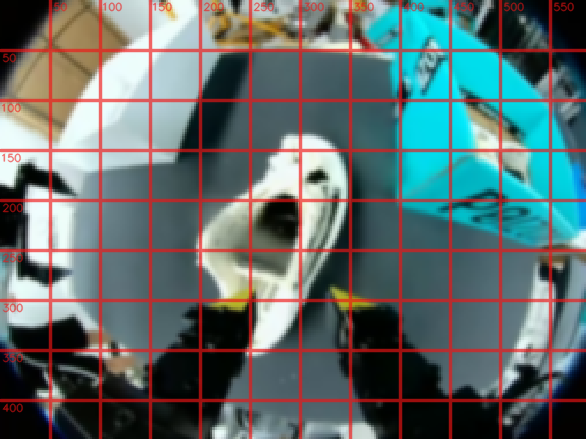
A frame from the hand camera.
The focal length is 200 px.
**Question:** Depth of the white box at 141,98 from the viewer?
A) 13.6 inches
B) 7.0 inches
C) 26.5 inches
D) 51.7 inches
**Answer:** B

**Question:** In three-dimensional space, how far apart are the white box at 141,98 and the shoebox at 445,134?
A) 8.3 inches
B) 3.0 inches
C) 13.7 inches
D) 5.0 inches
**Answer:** C

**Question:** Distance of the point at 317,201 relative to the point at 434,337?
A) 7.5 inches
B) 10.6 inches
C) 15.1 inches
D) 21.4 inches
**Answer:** B

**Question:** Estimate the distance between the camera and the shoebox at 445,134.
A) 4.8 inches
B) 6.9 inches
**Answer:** A

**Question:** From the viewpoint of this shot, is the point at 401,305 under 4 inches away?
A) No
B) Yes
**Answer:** A

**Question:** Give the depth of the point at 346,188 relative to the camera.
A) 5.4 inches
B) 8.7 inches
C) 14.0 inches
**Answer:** B

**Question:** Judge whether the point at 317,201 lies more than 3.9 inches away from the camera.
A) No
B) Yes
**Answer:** B

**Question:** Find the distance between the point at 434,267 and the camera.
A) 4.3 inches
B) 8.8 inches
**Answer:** B

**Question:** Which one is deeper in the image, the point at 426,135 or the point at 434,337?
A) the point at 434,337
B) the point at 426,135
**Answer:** A

